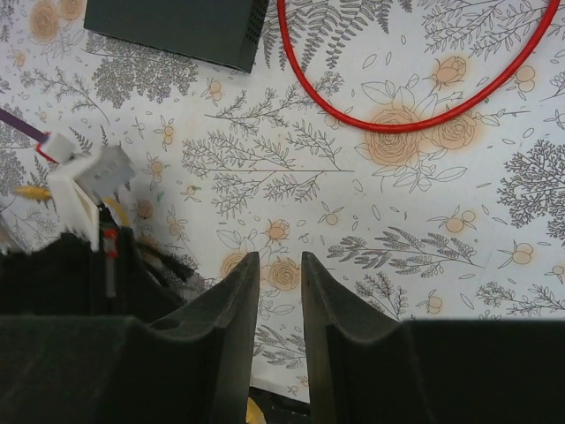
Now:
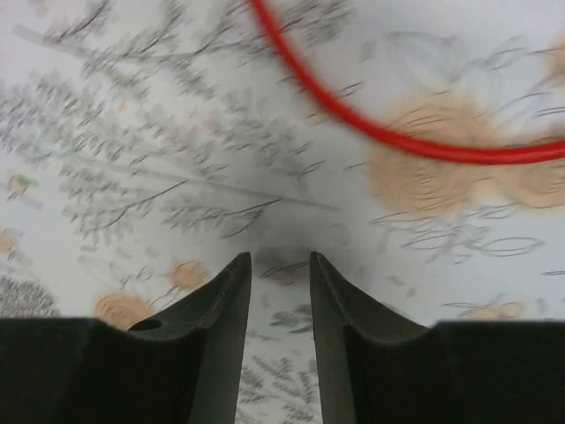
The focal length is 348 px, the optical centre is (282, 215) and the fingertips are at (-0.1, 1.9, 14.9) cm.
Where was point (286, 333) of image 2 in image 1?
[337, 262]
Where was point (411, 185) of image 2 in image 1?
[388, 149]
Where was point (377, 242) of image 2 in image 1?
[378, 186]
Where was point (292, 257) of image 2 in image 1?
[333, 206]
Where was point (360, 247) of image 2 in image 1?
[370, 191]
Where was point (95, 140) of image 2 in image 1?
[232, 158]
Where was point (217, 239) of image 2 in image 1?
[293, 202]
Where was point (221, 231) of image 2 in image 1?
[294, 197]
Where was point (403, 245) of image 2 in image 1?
[393, 185]
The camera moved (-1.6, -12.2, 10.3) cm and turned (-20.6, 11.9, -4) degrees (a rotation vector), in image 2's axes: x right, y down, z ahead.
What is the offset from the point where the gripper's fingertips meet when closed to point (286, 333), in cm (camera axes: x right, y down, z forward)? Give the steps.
Same point in image 1: (337, 262)
Lens distortion: small
Without the rotation = (337, 262) rotated by (20.6, -11.9, 4) degrees = (265, 136)
Disparity in y = 136 - 333 = -197 px
Pixels from centre = 136 - 215 = -79 px
Depth = (focal length · move down - pixels from centre · move ahead) / disparity = (348 · (-12.2) - (-79) · 10.3) / (-197) = (-4245.6 - (-813.7)) / (-197) = -3431.9 / (-197) = 17.4 cm
Right of the camera = (x - centre x) · depth / focal length = (286 - 282) · 17.4 / 348 = 0.2 cm
Down from the camera = (y - centre y) · depth / focal length = (333 - 215) · 17.4 / 348 = 5.9 cm
Offset = (right, down, depth) - fingertips = (0.2, 5.9, 17.4) - (-0.1, 1.9, 14.9) = (0.3, 4.0, 2.5) cm
If I closed now, would that point be between the fingertips? no
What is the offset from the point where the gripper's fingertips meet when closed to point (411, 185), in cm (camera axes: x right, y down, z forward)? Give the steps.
Same point in image 1: (388, 149)
Lens distortion: small
Without the rotation = (388, 149) rotated by (20.6, -11.9, 4) degrees = (331, 16)
Disparity in y = 16 - 185 = -169 px
Pixels from centre = 16 - 215 = -199 px
Depth = (focal length · move down - pixels from centre · move ahead) / disparity = (348 · (-12.2) - (-199) · 10.3) / (-169) = (-4245.6 - (-2049.7)) / (-169) = -2195.9 / (-169) = 13.0 cm
Right of the camera = (x - centre x) · depth / focal length = (411 - 282) · 13.0 / 348 = 4.8 cm
Down from the camera = (y - centre y) · depth / focal length = (185 - 215) · 13.0 / 348 = -1.1 cm
Offset = (right, down, depth) - fingertips = (4.8, -1.1, 13.0) - (-0.1, 1.9, 14.9) = (4.9, -3.0, -1.9) cm
If I closed now, would that point be between the fingertips? no
